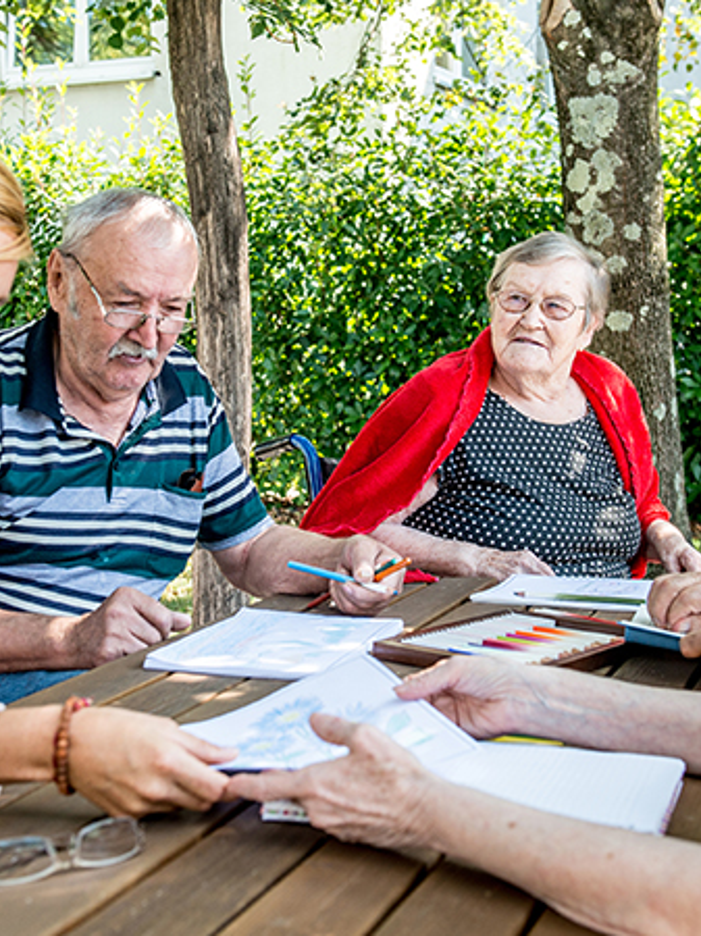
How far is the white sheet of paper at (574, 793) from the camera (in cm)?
160.5
